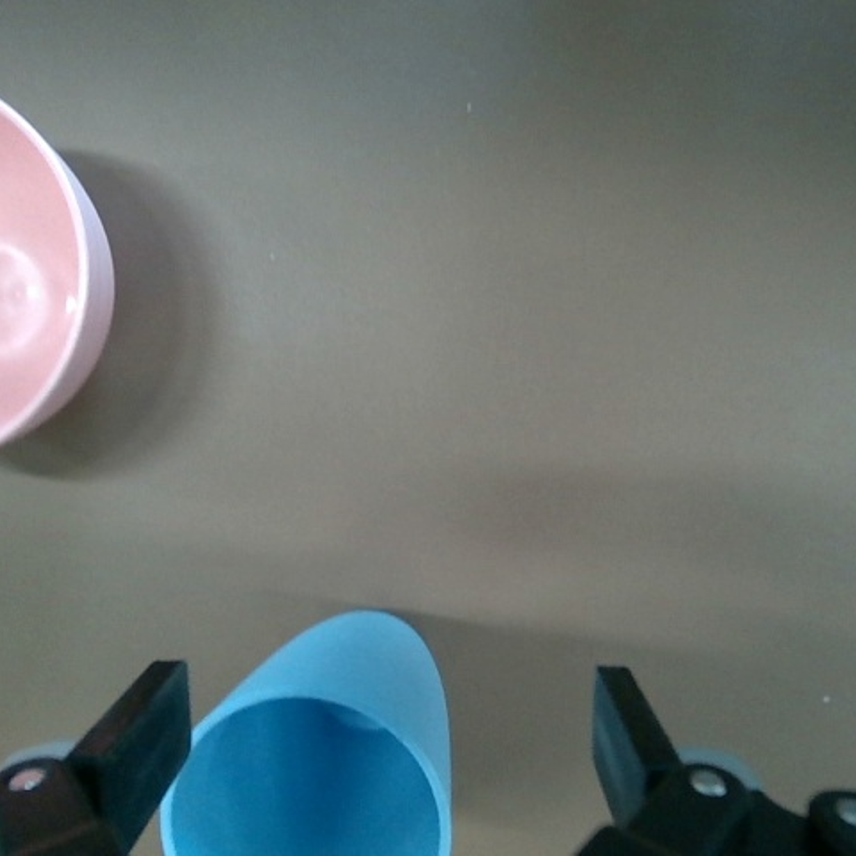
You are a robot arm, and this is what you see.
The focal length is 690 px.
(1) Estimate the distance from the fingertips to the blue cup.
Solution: 0.130 m
